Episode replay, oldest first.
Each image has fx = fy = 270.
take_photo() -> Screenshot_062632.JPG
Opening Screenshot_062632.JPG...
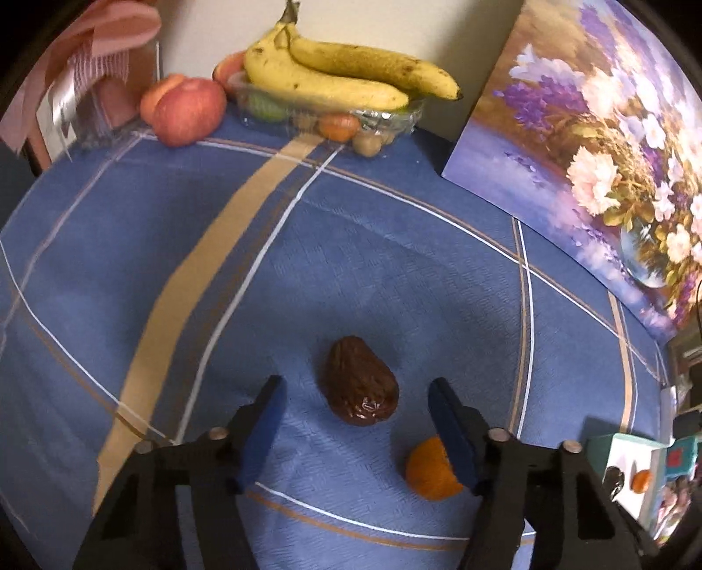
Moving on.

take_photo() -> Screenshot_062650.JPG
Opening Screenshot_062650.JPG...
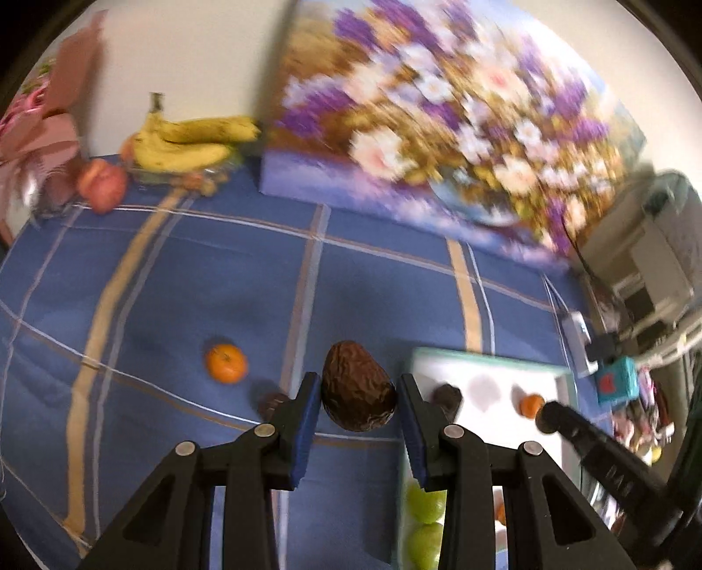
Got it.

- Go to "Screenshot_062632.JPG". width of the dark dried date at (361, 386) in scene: 1.7 inches.
